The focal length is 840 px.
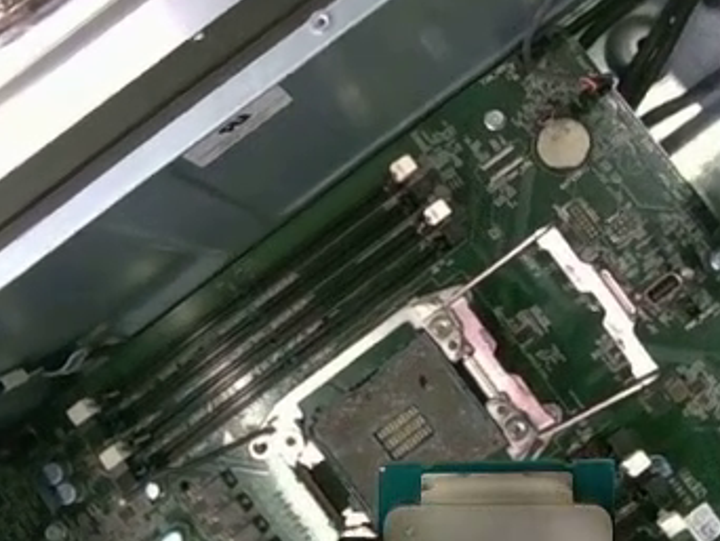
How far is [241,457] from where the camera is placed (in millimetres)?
322

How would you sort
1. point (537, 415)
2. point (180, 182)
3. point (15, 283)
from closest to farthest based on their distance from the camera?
point (15, 283) → point (180, 182) → point (537, 415)

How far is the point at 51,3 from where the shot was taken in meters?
0.368

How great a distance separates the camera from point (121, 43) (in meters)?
0.364

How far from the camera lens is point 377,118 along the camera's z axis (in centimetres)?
28.9

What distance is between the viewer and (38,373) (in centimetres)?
30.4

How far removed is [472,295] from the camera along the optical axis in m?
0.314

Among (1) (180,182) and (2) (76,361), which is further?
(2) (76,361)

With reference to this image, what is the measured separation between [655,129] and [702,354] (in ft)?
0.297

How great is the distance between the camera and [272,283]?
0.323 m

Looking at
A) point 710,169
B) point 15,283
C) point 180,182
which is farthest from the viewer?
point 710,169

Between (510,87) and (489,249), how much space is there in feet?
0.207

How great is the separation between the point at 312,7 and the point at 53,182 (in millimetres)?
64

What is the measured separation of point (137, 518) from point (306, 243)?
12.2 cm

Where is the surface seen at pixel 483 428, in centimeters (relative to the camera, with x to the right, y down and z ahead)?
(4.6, 5.8, 30.7)

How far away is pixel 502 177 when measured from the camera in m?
0.315

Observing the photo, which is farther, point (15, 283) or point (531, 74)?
point (531, 74)

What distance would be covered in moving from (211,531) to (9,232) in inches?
7.00

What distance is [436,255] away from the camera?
313 mm

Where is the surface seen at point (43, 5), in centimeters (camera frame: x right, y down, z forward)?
(-13.3, -11.3, 36.6)

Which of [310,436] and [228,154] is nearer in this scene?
[228,154]

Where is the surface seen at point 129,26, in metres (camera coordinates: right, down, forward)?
(-0.097, -0.104, 0.364)

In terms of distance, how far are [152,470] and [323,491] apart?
0.063 m
